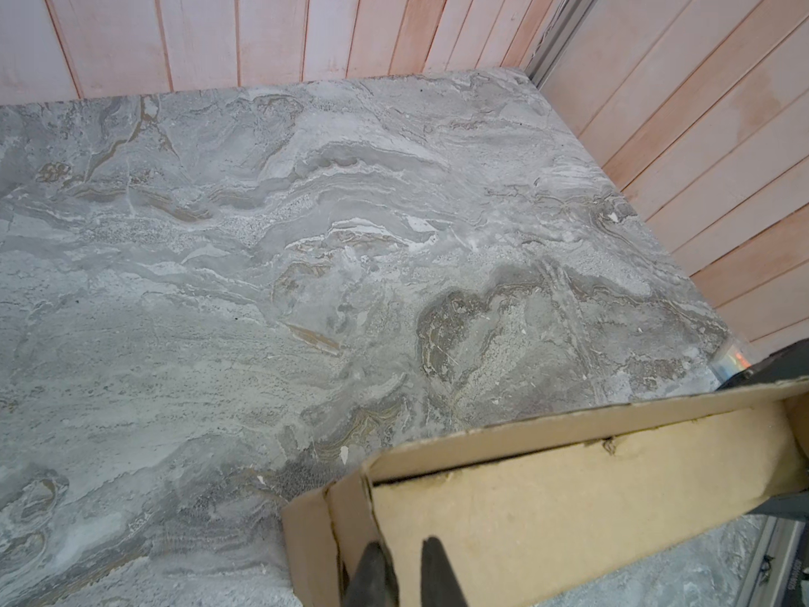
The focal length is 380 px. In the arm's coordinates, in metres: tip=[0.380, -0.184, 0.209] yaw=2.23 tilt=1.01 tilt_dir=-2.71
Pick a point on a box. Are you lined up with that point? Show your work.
Box: at (554, 497)
Spot straight below the gripper: (302, 567)
Error right in the picture ≈ 0.074 m
Error up in the picture ≈ 0.021 m
Picture right, in the arm's axes = (cos(yaw), sin(yaw)) = (cos(2.23), sin(2.23)) = (-0.612, 0.790)
Picture up, in the arm's axes = (-sin(yaw), cos(yaw)) = (-0.790, -0.612)
Move = error right × picture right + error up × picture up = 0.074 × (-0.612, 0.790) + 0.021 × (-0.790, -0.612) = (-0.062, 0.046) m
New position = tip + move = (0.380, -0.184) + (-0.062, 0.046) = (0.318, -0.138) m
Length of the move = √((-0.062)² + 0.046²) = 0.077 m
Lined up (within 0.02 m)? 0.077 ≥ 0.02, so no
